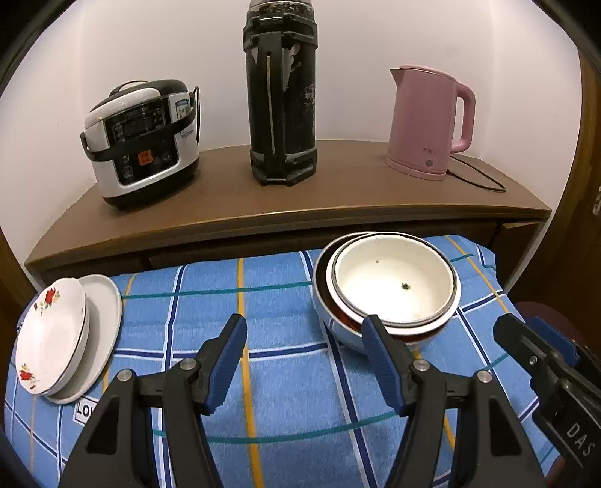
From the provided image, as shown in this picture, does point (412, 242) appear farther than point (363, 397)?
Yes

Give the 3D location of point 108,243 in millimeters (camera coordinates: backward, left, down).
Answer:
(-251, 286, -23)

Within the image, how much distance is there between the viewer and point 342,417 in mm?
151

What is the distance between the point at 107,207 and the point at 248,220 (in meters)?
0.332

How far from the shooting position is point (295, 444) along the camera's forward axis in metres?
0.134

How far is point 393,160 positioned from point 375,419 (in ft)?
1.476

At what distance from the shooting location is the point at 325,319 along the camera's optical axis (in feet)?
0.563

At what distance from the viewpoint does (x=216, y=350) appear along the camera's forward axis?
0.089 meters

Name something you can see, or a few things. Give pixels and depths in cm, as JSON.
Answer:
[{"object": "tall black thermos", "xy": [280, 93], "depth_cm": 24.5}, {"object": "wooden sideboard", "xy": [337, 195], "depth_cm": 32.2}, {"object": "blue checked cloth", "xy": [277, 300], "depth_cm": 23.8}, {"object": "rice cooker", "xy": [139, 143], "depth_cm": 24.4}, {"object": "pink kettle", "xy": [428, 120], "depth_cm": 33.2}]

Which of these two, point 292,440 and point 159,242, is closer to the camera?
point 292,440

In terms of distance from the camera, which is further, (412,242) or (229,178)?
(229,178)

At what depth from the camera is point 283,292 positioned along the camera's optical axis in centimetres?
24.6

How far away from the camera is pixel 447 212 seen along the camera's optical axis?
0.327 m

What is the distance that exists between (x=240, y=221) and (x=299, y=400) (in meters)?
0.213

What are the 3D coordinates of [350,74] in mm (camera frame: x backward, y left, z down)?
(-479, -133, -511)

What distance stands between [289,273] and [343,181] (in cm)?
19.1

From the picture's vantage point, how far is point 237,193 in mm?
326

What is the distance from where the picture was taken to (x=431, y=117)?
32.7 cm
